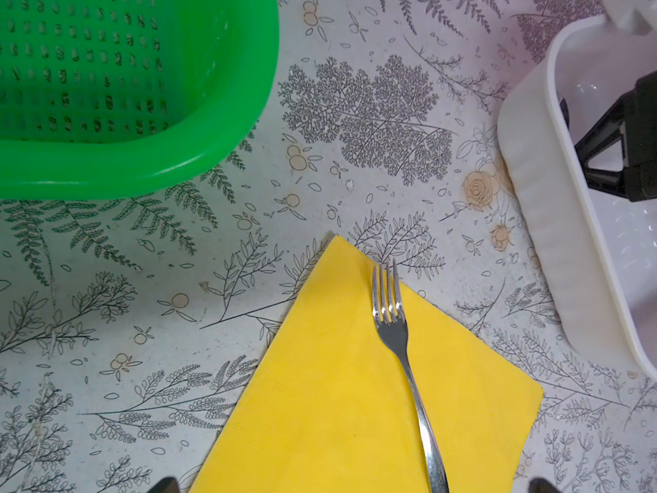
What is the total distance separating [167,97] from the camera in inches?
9.13

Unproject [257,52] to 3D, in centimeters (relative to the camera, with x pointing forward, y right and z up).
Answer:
(14.9, -2.6, 6.7)

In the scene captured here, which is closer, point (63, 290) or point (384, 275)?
point (63, 290)

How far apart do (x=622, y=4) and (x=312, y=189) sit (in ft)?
0.766

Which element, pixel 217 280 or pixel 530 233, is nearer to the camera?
pixel 217 280

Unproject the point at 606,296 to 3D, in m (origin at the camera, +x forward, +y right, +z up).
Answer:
(0.227, 0.183, -0.031)

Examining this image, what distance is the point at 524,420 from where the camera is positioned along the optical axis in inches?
10.32

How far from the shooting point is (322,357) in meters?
0.231

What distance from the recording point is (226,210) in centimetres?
23.3

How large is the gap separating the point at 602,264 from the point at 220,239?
0.790ft

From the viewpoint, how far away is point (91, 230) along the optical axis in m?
0.213

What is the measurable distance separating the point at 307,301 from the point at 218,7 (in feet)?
0.477

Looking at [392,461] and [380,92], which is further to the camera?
[380,92]

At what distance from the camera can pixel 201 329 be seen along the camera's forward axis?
21.7cm

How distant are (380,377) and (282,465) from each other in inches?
3.08

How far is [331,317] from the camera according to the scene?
23.7 centimetres

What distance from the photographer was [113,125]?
22.2 cm

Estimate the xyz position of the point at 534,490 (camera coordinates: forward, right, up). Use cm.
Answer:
(8.1, 5.0, -5.5)

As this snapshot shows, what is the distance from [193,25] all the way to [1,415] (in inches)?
8.30

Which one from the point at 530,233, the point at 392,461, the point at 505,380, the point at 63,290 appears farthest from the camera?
the point at 530,233

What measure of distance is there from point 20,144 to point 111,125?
10.5cm

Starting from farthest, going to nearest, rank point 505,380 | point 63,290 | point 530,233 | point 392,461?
point 530,233, point 505,380, point 392,461, point 63,290

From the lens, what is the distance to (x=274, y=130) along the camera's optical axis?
0.251 meters
